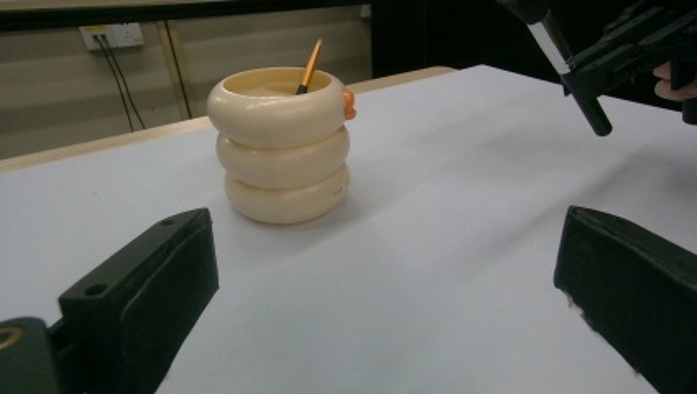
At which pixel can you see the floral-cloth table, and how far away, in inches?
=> I'd need a view that shows the floral-cloth table, and this one doesn't.
